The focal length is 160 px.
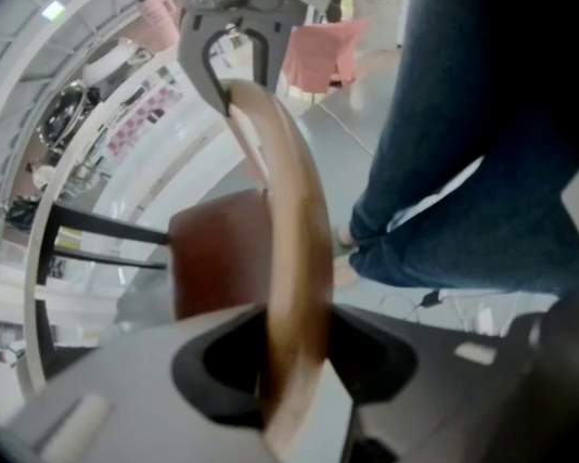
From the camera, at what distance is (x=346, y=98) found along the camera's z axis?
102.3 cm

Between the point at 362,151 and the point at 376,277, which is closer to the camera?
the point at 376,277

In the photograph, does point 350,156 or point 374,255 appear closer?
point 374,255

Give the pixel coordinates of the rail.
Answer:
(296, 270)

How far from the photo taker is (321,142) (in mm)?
976

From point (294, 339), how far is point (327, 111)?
1.371 metres

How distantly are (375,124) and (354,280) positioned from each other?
3.375 ft

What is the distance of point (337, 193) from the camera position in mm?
866

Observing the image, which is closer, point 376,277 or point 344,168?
point 376,277

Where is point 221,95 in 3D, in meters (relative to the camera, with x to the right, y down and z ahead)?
(-0.069, -0.135, 0.126)

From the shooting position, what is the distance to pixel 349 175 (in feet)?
2.887

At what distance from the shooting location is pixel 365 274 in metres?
0.555

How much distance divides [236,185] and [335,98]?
1056mm

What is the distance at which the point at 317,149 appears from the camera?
38.15 inches

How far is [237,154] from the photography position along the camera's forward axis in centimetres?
120.1

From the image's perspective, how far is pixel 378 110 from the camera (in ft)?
3.068

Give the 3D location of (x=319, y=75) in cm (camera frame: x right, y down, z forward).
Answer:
(23.0, -120.5, 93.6)

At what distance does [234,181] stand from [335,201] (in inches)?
24.42
